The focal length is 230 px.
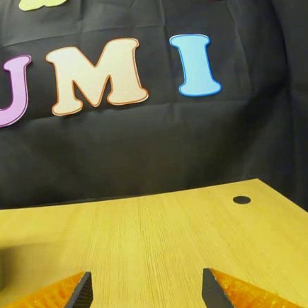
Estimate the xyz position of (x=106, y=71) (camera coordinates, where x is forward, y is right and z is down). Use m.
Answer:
(0.807, -0.166, -0.355)

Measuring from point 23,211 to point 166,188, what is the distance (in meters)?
0.55

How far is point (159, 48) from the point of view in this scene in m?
0.81

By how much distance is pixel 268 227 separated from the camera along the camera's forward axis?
504 millimetres

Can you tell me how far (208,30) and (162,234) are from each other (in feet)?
2.85

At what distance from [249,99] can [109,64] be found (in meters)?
0.55

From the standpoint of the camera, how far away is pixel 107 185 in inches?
34.08

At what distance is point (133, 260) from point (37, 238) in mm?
297

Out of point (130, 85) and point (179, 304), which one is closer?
point (179, 304)

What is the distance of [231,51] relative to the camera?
32.40 inches

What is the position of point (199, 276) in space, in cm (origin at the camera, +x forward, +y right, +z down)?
(36.4, 8.8, 24.7)

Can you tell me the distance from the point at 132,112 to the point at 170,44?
34.4 cm

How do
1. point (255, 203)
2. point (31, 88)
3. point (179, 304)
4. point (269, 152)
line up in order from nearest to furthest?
point (179, 304), point (255, 203), point (31, 88), point (269, 152)

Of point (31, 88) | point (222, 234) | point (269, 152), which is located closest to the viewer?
point (222, 234)

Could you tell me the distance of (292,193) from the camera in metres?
0.96

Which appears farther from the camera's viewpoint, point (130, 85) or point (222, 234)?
point (130, 85)

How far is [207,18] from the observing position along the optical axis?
80.2 cm

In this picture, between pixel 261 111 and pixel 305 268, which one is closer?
pixel 305 268

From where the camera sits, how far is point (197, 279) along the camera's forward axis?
1.164ft

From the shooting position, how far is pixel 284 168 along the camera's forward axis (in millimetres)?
931

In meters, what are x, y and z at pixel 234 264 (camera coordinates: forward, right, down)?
(0.387, 0.163, 0.235)

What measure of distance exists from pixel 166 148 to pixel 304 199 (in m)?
0.69

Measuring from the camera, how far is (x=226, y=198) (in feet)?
2.32
